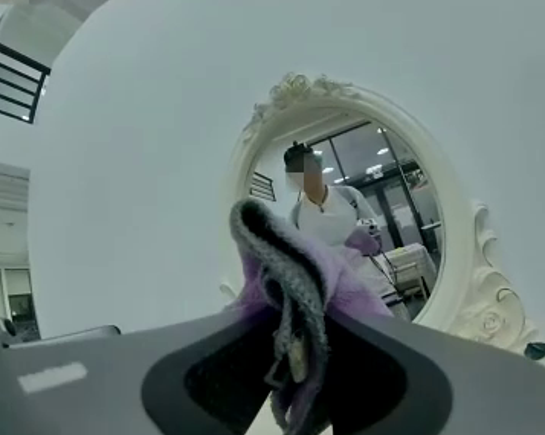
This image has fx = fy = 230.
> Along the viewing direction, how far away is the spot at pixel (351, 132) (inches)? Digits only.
20.1
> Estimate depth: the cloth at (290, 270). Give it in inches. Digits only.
3.6
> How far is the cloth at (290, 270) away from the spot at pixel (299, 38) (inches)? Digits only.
27.1
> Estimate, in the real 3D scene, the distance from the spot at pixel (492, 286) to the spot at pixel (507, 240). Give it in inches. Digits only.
3.8
